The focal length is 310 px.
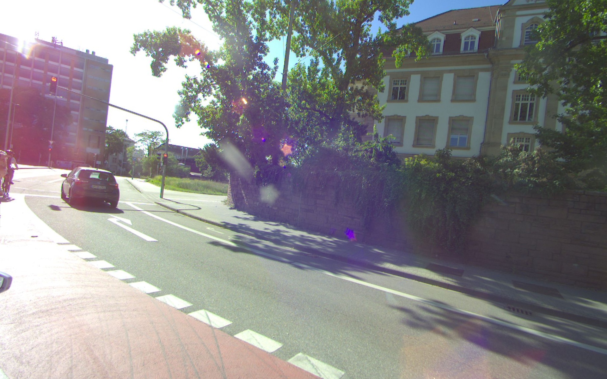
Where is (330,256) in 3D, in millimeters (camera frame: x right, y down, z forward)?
(723, 1595, 8884)

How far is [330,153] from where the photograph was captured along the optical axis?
13.4 metres

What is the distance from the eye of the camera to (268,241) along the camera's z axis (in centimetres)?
1035

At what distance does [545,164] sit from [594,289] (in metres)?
3.22

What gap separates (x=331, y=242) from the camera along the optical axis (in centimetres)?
1071

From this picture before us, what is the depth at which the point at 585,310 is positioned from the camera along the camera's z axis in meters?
6.14

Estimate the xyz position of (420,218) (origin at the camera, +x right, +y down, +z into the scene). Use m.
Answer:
(3.66, 0.61, 9.85)

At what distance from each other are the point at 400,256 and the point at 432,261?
96 centimetres

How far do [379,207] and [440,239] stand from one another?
223cm

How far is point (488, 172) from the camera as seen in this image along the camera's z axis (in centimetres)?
946

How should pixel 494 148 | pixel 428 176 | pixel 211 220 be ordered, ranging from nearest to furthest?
pixel 428 176
pixel 211 220
pixel 494 148

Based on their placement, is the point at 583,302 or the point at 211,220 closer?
the point at 583,302

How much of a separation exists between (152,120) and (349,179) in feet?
53.4

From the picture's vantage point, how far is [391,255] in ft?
31.3

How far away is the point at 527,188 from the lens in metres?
8.43

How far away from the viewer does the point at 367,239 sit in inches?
443

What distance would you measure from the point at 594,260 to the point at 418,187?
464 cm

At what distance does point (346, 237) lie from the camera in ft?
39.0

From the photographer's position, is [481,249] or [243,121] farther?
[243,121]

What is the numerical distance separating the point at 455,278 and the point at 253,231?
6.76m

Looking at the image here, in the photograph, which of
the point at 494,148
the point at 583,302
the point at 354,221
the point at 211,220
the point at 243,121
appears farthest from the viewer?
the point at 494,148

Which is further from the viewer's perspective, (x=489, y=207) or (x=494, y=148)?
(x=494, y=148)

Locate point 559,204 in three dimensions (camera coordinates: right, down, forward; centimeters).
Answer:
(673, 16, 824)
